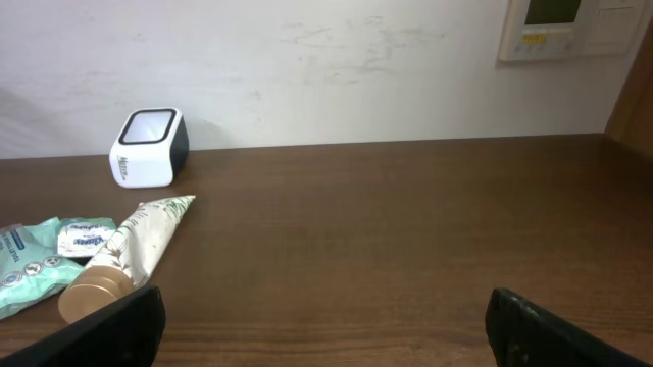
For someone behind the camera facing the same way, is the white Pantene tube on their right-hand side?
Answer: No
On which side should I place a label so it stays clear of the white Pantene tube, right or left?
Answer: Right
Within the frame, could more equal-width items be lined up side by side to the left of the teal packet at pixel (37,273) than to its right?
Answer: No
